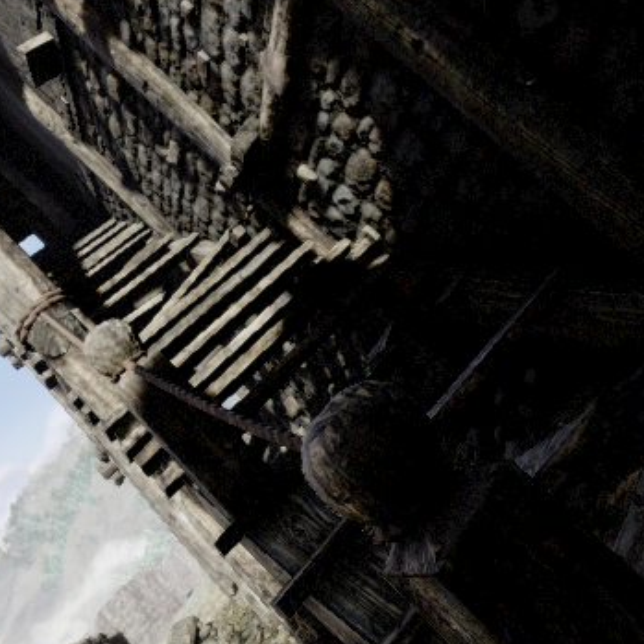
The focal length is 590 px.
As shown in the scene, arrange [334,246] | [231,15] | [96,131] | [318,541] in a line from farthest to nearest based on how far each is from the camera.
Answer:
[96,131] > [334,246] > [231,15] > [318,541]

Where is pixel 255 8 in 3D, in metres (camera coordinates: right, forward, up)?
(-0.43, 3.65, 2.02)

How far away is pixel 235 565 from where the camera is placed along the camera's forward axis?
4297 mm

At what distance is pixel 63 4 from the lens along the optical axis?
17.7ft

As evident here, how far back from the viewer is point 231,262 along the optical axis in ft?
17.9

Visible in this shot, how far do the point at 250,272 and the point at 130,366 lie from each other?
7.43 feet

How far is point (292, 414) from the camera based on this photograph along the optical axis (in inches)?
347

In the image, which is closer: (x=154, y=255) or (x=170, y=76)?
(x=170, y=76)

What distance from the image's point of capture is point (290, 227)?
16.8 feet

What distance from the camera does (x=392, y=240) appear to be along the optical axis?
4.37m

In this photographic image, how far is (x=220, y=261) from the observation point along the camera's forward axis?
642 centimetres

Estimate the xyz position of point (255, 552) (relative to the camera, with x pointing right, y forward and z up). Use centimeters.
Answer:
(-33, 305, -114)

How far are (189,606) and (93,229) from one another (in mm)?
7242

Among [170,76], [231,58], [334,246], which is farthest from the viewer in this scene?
[170,76]

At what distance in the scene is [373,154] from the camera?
385cm

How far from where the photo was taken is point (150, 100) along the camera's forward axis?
5397mm

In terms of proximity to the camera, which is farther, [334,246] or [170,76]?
[170,76]

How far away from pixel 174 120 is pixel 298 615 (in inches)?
165

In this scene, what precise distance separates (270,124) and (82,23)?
2.51 m

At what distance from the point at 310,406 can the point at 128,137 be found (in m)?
4.23

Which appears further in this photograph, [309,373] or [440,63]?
[309,373]

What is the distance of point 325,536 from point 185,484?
50.3 inches

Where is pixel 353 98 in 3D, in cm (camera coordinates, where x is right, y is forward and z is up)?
(20, 361, 141)
